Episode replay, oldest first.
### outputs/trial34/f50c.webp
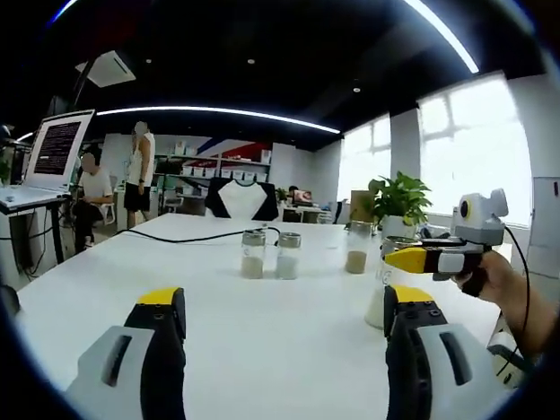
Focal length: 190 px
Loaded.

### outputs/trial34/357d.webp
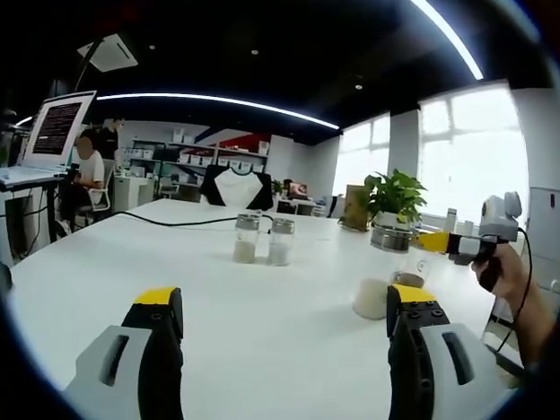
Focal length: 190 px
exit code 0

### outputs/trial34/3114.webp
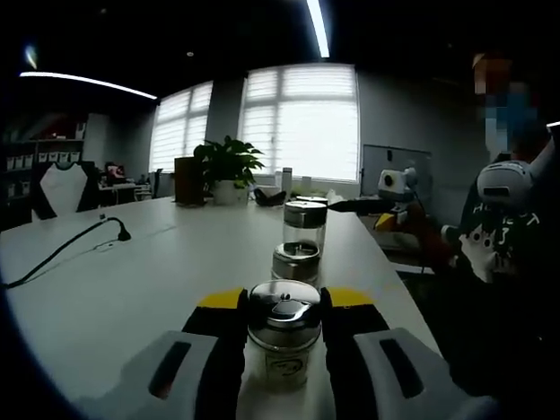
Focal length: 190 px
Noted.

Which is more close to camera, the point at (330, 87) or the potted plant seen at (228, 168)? The potted plant seen at (228, 168).
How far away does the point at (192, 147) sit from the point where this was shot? Roughly 2.96m.
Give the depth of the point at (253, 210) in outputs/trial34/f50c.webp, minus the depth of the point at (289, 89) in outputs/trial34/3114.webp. -1.09m.
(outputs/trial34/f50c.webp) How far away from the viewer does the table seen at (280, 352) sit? Roughly 0.16m.
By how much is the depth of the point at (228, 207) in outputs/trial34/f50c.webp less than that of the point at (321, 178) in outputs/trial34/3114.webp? 1.19m.
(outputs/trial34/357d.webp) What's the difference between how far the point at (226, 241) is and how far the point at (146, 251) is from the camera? Roughly 0.17m.
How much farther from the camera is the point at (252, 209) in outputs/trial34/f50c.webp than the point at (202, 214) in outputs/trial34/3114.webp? 0.51m.
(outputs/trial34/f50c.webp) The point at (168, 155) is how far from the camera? Roughly 4.39m.
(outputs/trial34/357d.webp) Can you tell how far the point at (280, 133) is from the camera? Roughly 5.11m.
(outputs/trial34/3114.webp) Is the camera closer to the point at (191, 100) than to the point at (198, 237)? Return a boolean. False
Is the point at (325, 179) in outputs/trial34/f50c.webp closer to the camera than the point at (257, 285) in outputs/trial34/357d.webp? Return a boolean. False
